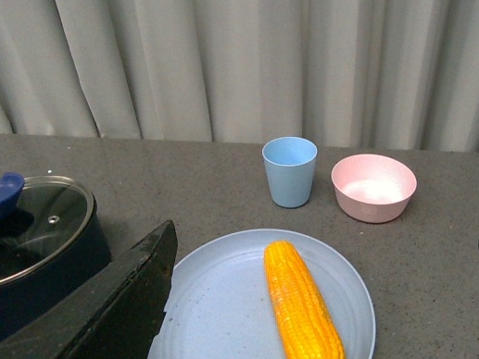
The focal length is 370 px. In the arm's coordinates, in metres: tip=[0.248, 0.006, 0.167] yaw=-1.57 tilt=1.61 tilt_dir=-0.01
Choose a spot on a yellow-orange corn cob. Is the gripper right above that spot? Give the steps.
Yellow-orange corn cob: pixel (301, 303)
Spot straight below the gripper: below the picture
Offset right in the picture ≈ -0.003 m
Offset up in the picture ≈ 0.158 m
Picture right, in the arm's axes = (cos(yaw), sin(yaw)) = (cos(-1.57), sin(-1.57)) = (0.001, -1.000)
Picture up, in the arm's axes = (-sin(yaw), cos(yaw)) = (1.000, 0.001)
Move = offset right × picture right + offset up × picture up = -0.003 × (0.001, -1.000) + 0.158 × (1.000, 0.001) = (0.158, 0.003) m
Target = tip + move = (0.248, 0.006) + (0.158, 0.003) = (0.406, 0.009) m
Distance to move = √(0.158² + 0.003²) = 0.158 m
Lined up (within 0.02 m)? 0.158 ≥ 0.02, so no
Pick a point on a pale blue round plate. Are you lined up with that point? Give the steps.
Pale blue round plate: pixel (217, 300)
Spot straight below the gripper: below the picture
Offset right in the picture ≈ -0.095 m
Offset up in the picture ≈ 0.200 m
Picture right, in the arm's axes = (cos(yaw), sin(yaw)) = (cos(-1.57), sin(-1.57)) = (0.001, -1.000)
Picture up, in the arm's axes = (-sin(yaw), cos(yaw)) = (1.000, 0.001)
Move = offset right × picture right + offset up × picture up = -0.095 × (0.001, -1.000) + 0.200 × (1.000, 0.001) = (0.200, 0.095) m
Target = tip + move = (0.248, 0.006) + (0.200, 0.095) = (0.448, 0.101) m
Distance to move = √(0.200² + 0.095²) = 0.221 m
Lined up (within 0.02 m)? 0.221 ≥ 0.02, so no
